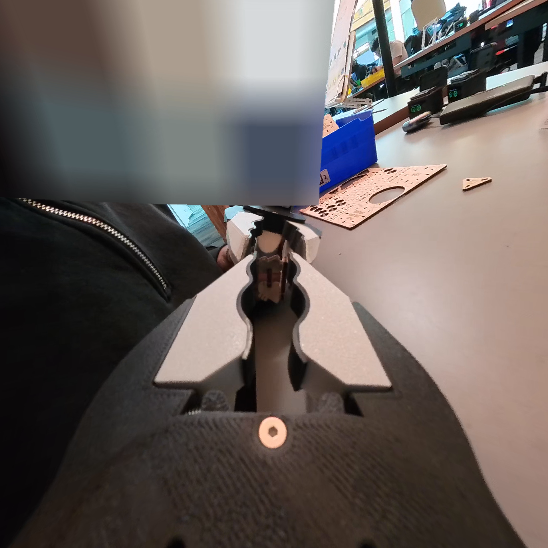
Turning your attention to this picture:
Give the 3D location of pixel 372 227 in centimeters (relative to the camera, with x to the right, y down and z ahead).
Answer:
(13.6, -6.5, 31.7)

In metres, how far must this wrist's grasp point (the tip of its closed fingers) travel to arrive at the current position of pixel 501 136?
0.438

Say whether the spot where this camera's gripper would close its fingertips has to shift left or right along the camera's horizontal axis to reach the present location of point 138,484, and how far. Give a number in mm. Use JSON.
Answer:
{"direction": "left", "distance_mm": 25}

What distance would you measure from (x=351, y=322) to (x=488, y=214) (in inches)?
10.02

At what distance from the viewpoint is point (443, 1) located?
1.800 meters

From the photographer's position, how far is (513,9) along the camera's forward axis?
1.406 m

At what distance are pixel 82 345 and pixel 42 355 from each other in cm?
1.9

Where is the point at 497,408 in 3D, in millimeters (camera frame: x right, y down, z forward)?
(118, 71, 122)

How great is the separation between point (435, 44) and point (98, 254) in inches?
115.69

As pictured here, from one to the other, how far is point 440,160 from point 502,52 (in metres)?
2.662

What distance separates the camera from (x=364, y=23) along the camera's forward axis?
4829 millimetres

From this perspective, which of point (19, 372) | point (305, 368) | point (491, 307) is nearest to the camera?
point (305, 368)

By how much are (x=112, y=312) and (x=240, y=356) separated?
152 mm

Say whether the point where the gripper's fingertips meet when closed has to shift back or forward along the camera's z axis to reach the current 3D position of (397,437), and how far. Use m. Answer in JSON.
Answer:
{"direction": "back", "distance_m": 0.103}

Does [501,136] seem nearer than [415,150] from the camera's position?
Yes

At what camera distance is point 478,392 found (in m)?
0.130

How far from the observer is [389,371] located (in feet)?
0.219

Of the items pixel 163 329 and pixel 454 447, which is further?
pixel 163 329

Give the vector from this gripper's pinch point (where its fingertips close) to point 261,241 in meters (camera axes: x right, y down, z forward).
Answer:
(-0.014, -0.021, 0.097)

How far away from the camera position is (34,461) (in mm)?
114

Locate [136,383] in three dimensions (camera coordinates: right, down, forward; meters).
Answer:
(-0.038, 0.030, 0.063)

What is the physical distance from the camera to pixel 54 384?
13.2 centimetres

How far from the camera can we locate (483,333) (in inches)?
5.99

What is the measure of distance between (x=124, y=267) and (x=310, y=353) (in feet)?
0.637

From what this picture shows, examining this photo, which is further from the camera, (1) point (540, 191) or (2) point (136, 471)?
(1) point (540, 191)

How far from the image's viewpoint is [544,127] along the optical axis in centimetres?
30.7

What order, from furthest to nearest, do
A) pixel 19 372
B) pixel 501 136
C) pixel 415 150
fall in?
pixel 415 150 → pixel 501 136 → pixel 19 372
